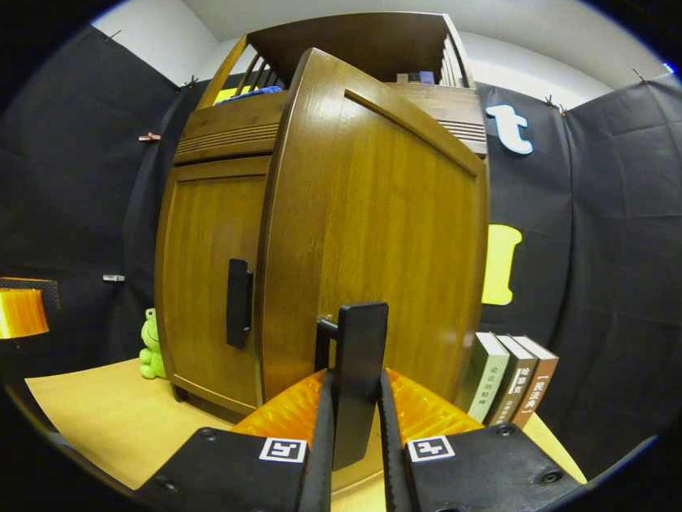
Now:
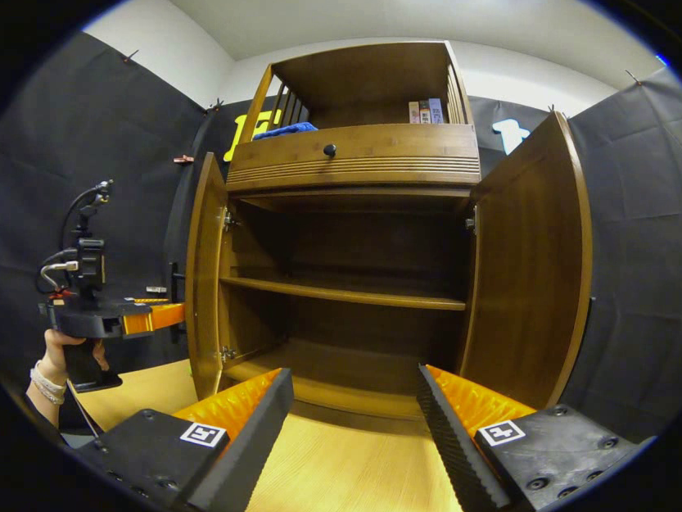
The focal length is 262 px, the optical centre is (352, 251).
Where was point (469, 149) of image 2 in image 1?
[473, 115]
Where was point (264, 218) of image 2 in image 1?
hidden
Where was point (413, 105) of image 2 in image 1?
[402, 77]
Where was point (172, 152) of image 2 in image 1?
[137, 130]
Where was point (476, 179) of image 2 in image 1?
[480, 149]
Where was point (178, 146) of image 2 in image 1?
[145, 123]
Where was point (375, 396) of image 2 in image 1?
hidden
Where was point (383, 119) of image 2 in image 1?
hidden
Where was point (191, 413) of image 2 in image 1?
on the gripper
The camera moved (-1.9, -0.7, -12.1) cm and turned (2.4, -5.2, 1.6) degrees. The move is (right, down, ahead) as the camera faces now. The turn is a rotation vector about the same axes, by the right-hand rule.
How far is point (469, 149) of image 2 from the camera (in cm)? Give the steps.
Same point in image 1: (473, 115)
Lens distortion: too large to triangulate
Depth by eye ≈ 42.9 cm
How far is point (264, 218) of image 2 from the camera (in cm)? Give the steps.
Same point in image 1: hidden, so can't triangulate
Depth by eye ≈ 73.9 cm
